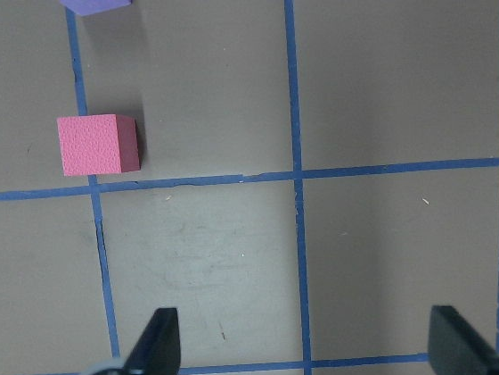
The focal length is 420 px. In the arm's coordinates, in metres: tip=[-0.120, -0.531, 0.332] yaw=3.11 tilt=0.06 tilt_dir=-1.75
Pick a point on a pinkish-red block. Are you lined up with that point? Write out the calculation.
Pinkish-red block: at (99, 143)
Where the gripper would land: (288, 203)
Gap right in the picture: about -0.190 m
Gap up in the picture: about 0.073 m
Picture right, in the arm's axes = (cos(yaw), sin(yaw)) = (cos(3.11), sin(3.11)) = (-1.000, 0.032)
Picture up, in the arm's axes = (-sin(yaw), cos(yaw)) = (-0.032, -1.000)
Move = gap right * picture right + gap up * picture up = -0.190 * (-1.000, 0.032) + 0.073 * (-0.032, -1.000) = (0.188, -0.079) m
Target = tip + move = (-0.120, -0.531) + (0.188, -0.079) = (0.068, -0.610) m
Distance to move = sqrt(0.188^2 + (-0.079)^2) = 0.204 m
Lined up (within 0.02 m)? 0.204 >= 0.02, so no
